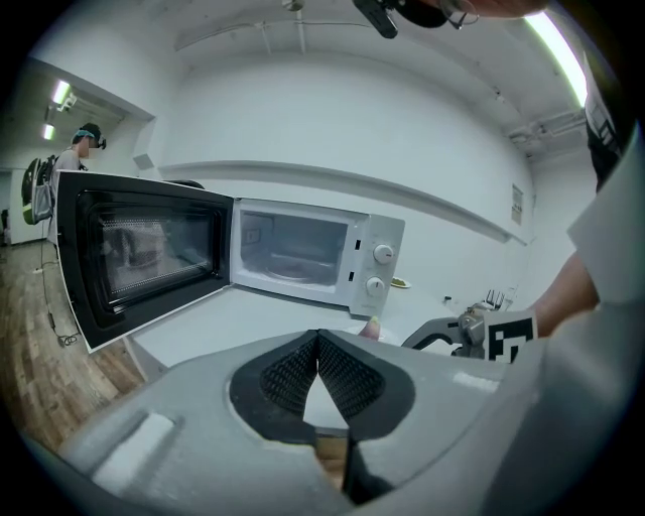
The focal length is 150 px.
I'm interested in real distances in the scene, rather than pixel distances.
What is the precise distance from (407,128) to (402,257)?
1.339 m

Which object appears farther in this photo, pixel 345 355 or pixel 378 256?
pixel 378 256

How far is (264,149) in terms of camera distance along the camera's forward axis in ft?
4.001

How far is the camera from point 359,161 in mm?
1223

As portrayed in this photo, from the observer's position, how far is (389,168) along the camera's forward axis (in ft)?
4.016

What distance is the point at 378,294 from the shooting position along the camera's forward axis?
33.6 cm

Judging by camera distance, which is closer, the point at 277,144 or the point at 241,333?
the point at 241,333

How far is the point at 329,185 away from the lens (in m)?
1.387

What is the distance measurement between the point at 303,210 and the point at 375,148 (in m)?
1.334

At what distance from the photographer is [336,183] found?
1.381m

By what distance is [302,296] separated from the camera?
0.399 m

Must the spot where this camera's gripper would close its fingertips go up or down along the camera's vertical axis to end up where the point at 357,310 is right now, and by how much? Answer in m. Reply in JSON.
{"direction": "down", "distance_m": 0.083}

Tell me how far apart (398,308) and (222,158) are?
188.1cm

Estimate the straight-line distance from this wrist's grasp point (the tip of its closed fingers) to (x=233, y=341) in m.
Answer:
0.223

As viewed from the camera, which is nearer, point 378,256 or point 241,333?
point 241,333

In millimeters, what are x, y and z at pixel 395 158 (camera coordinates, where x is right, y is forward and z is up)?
(709, 1201, 912)

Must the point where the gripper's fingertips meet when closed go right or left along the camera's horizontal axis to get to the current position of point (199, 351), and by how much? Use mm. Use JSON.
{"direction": "left", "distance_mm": 202}

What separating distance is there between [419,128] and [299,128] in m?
1.215

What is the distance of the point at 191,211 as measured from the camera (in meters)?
0.248

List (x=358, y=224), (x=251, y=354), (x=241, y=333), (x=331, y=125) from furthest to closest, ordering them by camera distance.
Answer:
(x=331, y=125) > (x=358, y=224) > (x=241, y=333) > (x=251, y=354)

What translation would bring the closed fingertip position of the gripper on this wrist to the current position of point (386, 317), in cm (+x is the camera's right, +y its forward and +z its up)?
(17.7, 27.6, -11.9)

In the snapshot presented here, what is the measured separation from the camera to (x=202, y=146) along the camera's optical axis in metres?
1.206

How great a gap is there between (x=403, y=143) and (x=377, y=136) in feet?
0.890

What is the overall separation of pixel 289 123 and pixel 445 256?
2.174 m

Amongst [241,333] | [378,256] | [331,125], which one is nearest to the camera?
[241,333]

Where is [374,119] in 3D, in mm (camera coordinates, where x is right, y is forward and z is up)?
(525, 1128, 1315)

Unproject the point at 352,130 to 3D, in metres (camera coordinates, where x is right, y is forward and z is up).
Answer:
(0.300, 1.162, 1.163)
